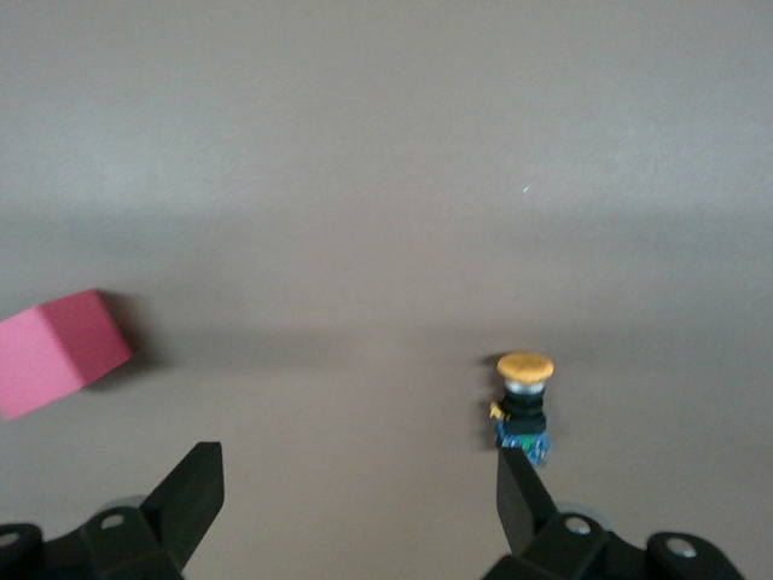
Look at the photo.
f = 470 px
Q1. Give me the range from the camera to the pink block. (Unit: cm) Roughly is fine.
A1. 30 cm

Q2. Does the pink block appear on the left or right relative to the tool tip?
A2. left

Q3. To center the gripper's aim on the pink block, which vertical direction in the camera picture?
A3. up

